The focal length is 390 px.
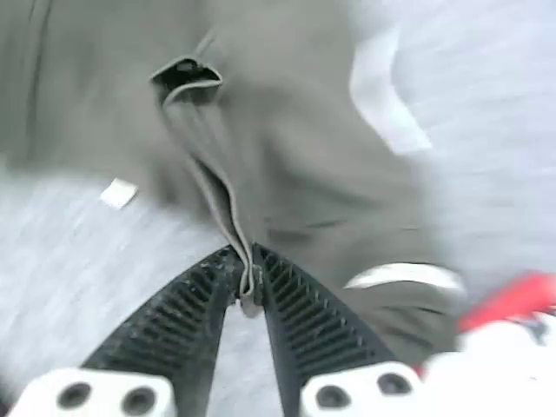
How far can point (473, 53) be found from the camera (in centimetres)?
23.2

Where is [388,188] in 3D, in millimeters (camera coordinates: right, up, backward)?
(68, 9, -232)

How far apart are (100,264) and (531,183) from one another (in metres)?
0.278

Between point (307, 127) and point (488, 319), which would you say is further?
point (488, 319)

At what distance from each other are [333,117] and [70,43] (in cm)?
14.3

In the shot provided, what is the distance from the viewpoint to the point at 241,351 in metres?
0.271

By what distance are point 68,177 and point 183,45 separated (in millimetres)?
97

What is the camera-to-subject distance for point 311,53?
215mm

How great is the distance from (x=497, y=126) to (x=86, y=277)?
0.270 meters

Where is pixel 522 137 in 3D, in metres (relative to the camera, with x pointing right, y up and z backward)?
(0.154, 0.041, -0.245)

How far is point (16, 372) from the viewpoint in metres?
0.260

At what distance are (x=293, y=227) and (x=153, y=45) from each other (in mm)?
123

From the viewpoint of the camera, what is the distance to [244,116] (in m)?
0.215

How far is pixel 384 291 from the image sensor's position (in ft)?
0.763

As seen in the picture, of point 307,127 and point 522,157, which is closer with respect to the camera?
point 307,127

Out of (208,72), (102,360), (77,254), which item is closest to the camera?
(102,360)

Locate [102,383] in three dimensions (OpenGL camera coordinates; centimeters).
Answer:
(-3.2, -3.3, -7.4)

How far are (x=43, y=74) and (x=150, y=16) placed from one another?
6.4 cm

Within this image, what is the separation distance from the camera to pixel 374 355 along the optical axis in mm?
87

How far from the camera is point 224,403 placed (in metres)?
0.280

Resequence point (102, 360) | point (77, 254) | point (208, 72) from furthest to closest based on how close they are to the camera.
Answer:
1. point (77, 254)
2. point (208, 72)
3. point (102, 360)

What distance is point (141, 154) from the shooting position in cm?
21.5
